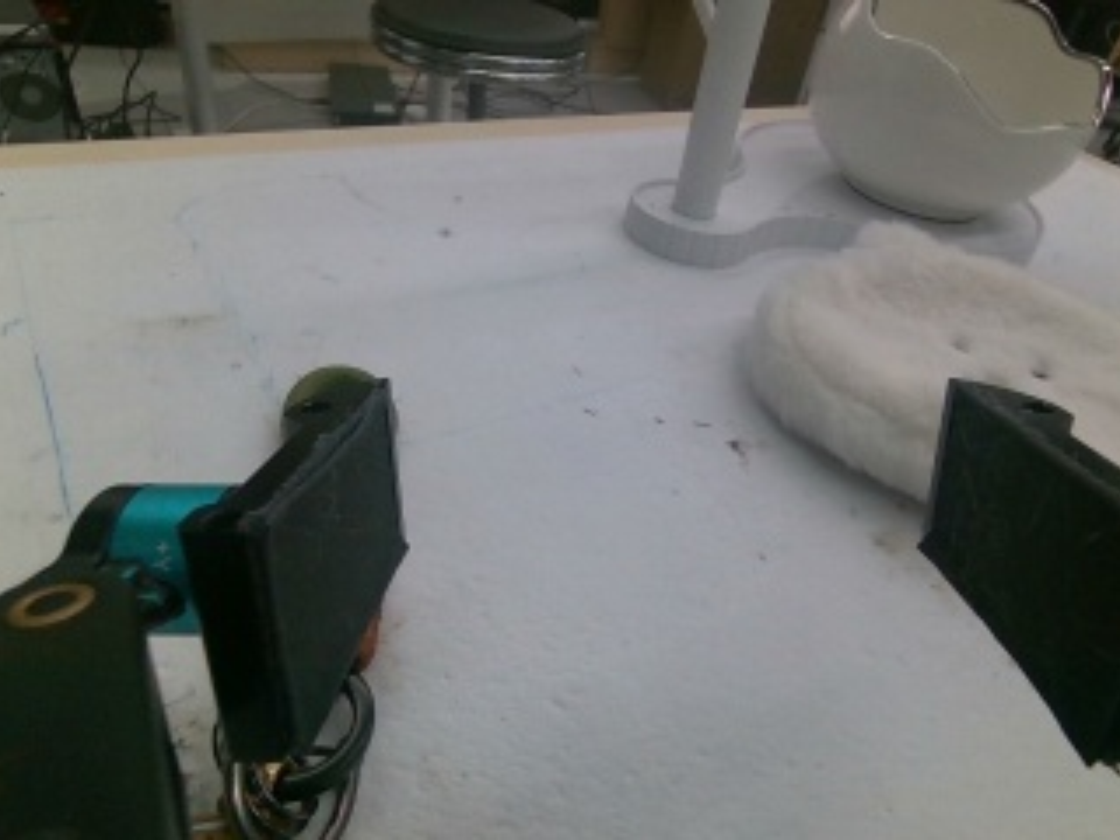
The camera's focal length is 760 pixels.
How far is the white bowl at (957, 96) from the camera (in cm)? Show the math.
Physical size ≈ 13.1 cm
Edge pixels: (813, 110), (1104, 110)
Apparent size = 1104 − 813 = 291 px
Depth = focal length × physical size ÷ apparent size = 760 × 13.1 ÷ 291 = 34.2 cm
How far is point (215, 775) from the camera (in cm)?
13.5
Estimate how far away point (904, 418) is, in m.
0.212
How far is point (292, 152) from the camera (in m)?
0.347
